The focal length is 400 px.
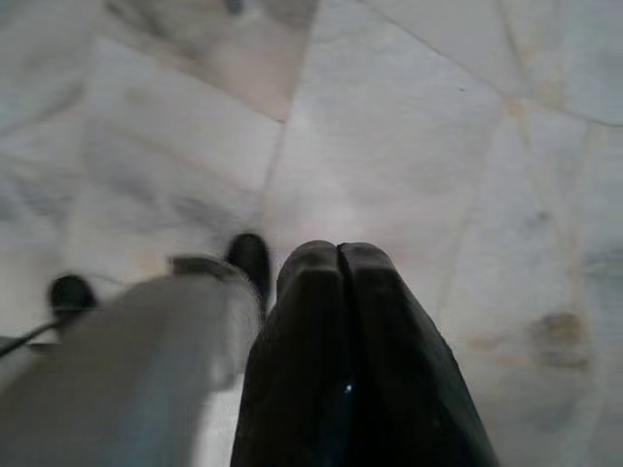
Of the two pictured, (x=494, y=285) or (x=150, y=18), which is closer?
(x=150, y=18)

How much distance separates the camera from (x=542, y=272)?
65.3 cm

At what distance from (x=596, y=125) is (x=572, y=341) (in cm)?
36.1

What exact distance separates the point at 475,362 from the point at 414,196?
0.981 feet

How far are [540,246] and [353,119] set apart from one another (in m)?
0.37

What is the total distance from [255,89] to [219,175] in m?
0.14

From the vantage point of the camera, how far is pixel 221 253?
2.044ft

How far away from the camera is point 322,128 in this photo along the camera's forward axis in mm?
619

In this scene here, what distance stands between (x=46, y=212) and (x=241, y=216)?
0.30 meters

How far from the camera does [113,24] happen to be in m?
0.60

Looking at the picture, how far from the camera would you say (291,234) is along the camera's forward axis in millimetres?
627

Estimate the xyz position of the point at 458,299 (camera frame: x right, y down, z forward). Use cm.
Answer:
(24.5, 11.5, 64.9)

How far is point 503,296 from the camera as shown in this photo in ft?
2.14

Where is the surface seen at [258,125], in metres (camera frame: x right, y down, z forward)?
(-0.081, -0.162, 0.613)

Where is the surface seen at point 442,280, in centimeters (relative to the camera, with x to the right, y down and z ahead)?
(21.7, 8.4, 64.6)

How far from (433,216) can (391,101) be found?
7.68 inches

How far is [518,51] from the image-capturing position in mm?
627

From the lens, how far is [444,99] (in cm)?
62.7

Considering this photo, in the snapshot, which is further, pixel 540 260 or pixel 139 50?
pixel 540 260

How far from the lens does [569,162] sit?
0.65 m
